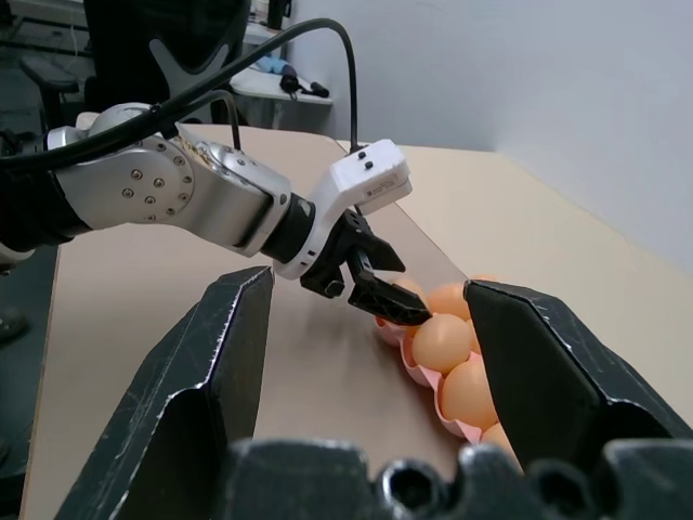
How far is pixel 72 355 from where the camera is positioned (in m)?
0.273

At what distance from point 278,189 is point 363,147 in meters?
0.069

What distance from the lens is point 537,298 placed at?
7.7 centimetres

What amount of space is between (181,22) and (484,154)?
79.3 centimetres

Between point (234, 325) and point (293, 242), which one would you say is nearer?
point (234, 325)

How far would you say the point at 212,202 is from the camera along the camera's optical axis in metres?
0.252

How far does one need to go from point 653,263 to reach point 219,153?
63.4cm

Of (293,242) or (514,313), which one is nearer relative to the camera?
(514,313)

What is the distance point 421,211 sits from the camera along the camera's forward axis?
0.581m

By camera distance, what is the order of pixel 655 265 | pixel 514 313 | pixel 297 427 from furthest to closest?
pixel 655 265 > pixel 297 427 > pixel 514 313

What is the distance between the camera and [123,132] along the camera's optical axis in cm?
20.7

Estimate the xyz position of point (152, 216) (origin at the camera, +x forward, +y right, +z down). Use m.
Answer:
(0.243, -0.108, -0.025)

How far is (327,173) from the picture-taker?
295 mm

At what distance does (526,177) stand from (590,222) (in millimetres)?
173

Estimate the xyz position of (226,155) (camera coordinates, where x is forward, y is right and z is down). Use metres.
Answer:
(0.257, -0.069, -0.063)

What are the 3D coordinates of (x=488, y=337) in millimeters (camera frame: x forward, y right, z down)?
(93, 32, 17)

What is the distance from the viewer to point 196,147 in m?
0.242

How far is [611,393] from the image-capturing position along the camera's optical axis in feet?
0.197

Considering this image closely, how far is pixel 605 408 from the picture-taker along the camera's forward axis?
60 mm

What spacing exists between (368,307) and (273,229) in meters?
0.090

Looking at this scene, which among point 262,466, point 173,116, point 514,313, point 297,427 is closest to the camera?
point 262,466
